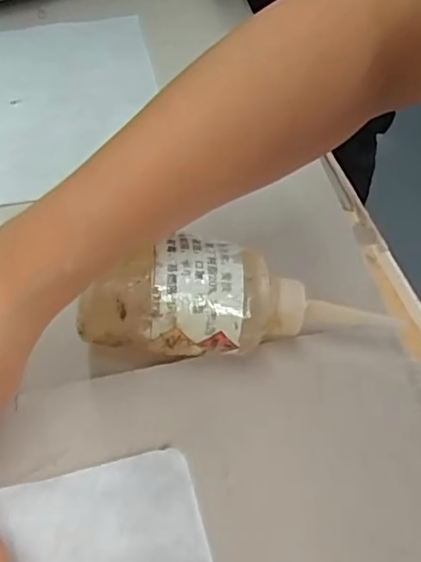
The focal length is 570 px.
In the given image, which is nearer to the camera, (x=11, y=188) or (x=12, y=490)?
(x=12, y=490)

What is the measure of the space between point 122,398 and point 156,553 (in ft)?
0.24

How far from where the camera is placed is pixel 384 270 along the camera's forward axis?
0.36m

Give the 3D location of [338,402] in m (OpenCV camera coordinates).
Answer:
(0.067, 0.063, 0.313)

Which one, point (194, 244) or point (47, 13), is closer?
point (194, 244)

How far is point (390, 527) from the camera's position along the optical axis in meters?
0.29

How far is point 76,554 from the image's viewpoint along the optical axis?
26.4cm

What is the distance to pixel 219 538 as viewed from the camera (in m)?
0.28

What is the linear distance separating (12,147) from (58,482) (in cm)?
24.1

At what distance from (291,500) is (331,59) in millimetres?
207

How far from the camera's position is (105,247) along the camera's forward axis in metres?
0.23

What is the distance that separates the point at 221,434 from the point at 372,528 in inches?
3.18

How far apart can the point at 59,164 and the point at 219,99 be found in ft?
0.61

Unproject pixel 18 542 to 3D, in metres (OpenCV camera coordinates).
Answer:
(-0.088, 0.118, 0.261)

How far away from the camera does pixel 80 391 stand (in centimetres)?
30.2

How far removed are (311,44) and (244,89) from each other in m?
0.04

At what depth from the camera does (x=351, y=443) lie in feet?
1.00

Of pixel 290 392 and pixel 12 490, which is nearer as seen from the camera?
pixel 12 490

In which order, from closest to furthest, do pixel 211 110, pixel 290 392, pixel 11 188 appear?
1. pixel 211 110
2. pixel 290 392
3. pixel 11 188

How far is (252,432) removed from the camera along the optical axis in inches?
11.86

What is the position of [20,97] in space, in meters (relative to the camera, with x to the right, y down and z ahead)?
(-0.149, -0.145, 0.424)

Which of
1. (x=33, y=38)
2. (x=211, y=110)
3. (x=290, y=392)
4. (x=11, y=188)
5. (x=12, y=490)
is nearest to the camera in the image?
(x=211, y=110)

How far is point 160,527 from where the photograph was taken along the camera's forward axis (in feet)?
0.90
